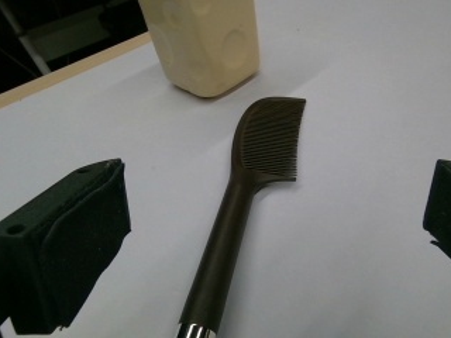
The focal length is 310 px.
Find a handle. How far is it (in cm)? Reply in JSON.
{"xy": [205, 300], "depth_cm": 14.3}
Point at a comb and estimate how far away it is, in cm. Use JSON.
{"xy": [265, 137], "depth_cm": 24.1}
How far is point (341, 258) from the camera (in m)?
0.171
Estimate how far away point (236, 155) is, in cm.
22.4
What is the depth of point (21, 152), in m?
0.273
